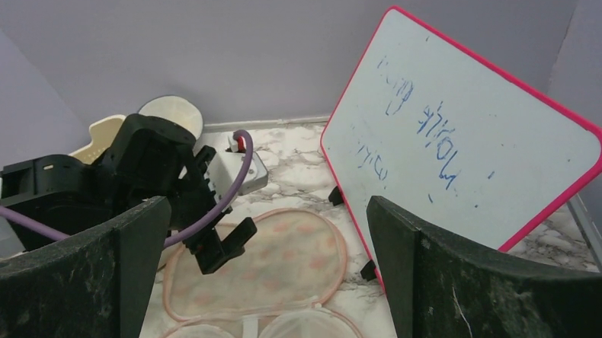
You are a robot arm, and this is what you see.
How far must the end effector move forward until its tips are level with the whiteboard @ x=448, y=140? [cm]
18.7 centimetres
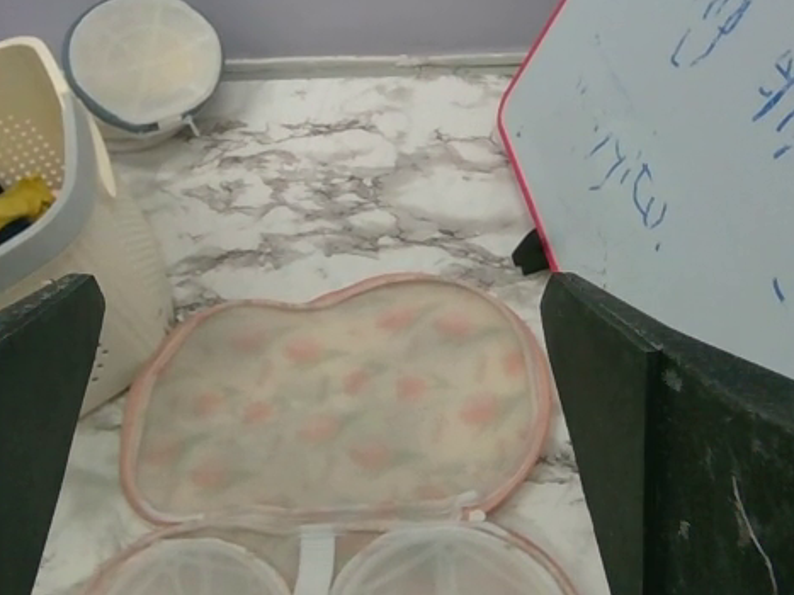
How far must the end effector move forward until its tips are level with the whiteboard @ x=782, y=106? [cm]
19.0 centimetres
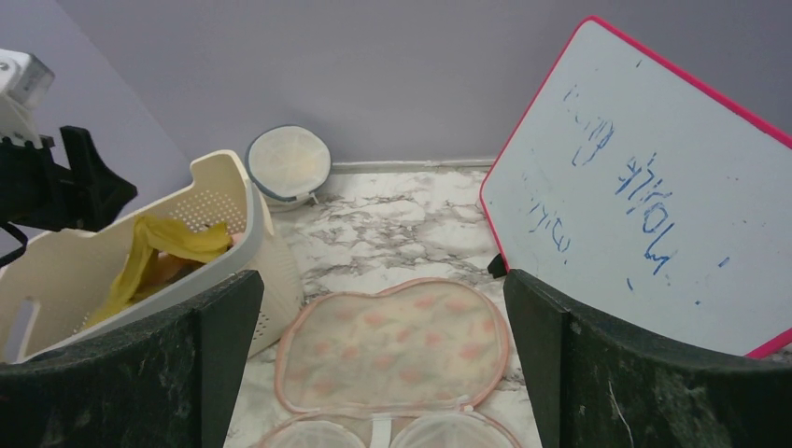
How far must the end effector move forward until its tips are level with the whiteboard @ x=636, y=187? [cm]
18.7 centimetres
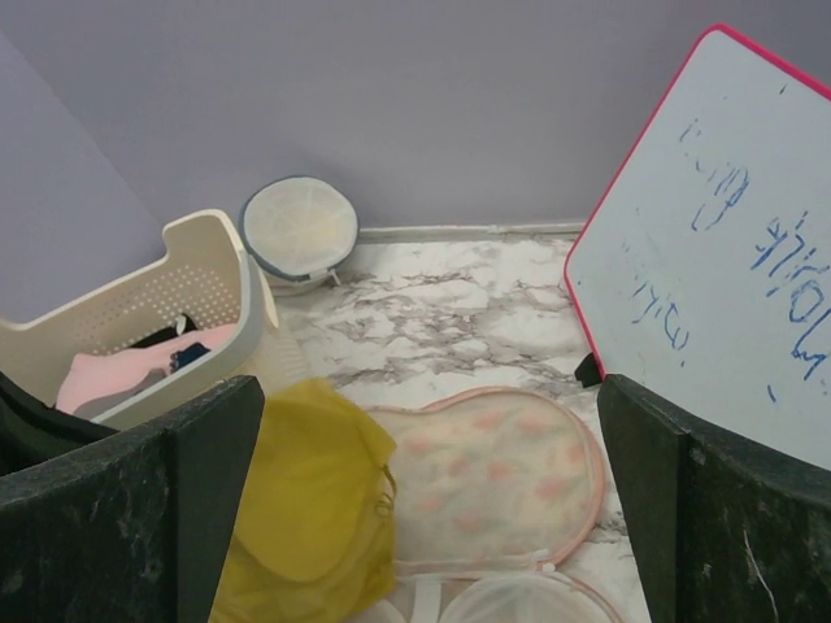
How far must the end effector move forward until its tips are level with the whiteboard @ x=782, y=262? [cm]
18.5 centimetres
